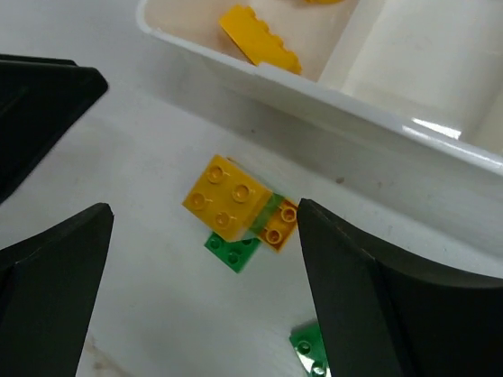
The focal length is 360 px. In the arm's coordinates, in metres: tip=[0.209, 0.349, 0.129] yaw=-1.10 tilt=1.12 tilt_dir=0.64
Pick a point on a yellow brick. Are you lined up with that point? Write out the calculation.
Yellow brick: pixel (225, 197)
Going straight down, the gripper lands at: (222, 213)
Offset right in the image ≈ 0.002 m
Offset up in the image ≈ 0.007 m
Image right, in the arm's axes = (cos(yaw), sin(yaw)) = (cos(-1.10), sin(-1.10)) = (0.454, -0.891)
Image up, in the arm's axes = (-sin(yaw), cos(yaw)) = (0.891, 0.454)
Move = offset right · image right + offset up · image up = 0.002 · (0.454, -0.891) + 0.007 · (0.891, 0.454) = (0.007, 0.001) m
Target = tip + move = (0.209, 0.349) + (0.007, 0.001) = (0.216, 0.350) m
Length of the move = √(0.007² + 0.001²) = 0.007 m
Lined up (within 0.02 m)? 0.007 < 0.02, so yes
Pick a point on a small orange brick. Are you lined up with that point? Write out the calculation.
Small orange brick: pixel (278, 223)
Going straight down, the gripper lands at: (222, 213)
Offset right in the image ≈ 0.016 m
Offset up in the image ≈ -0.002 m
Image right, in the arm's axes = (cos(yaw), sin(yaw)) = (cos(-1.10), sin(-1.10)) = (0.454, -0.891)
Image up, in the arm's axes = (-sin(yaw), cos(yaw)) = (0.891, 0.454)
Move = offset right · image right + offset up · image up = 0.016 · (0.454, -0.891) + (-0.002) · (0.891, 0.454) = (0.005, -0.015) m
Target = tip + move = (0.209, 0.349) + (0.005, -0.015) = (0.214, 0.334) m
Length of the move = √(0.005² + (-0.015)²) = 0.016 m
Lined up (within 0.02 m)? 0.016 < 0.02, so yes
